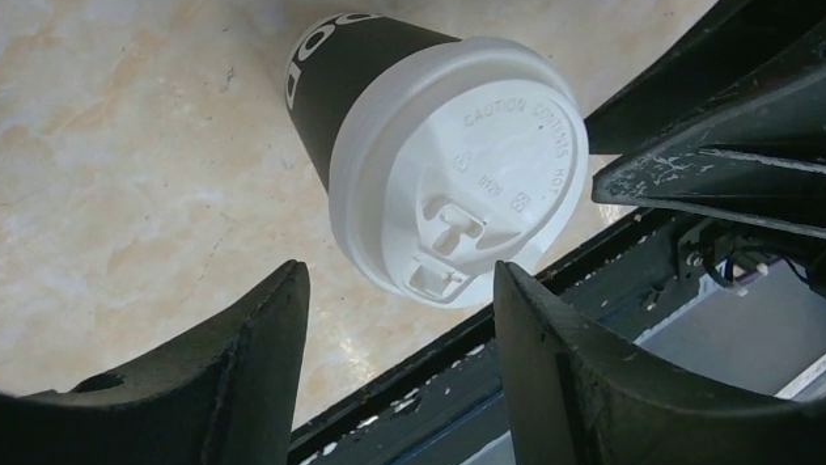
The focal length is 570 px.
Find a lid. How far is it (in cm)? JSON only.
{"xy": [457, 177], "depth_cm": 16.4}
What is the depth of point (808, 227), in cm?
18.1
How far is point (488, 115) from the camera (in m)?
0.160
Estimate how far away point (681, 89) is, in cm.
20.0
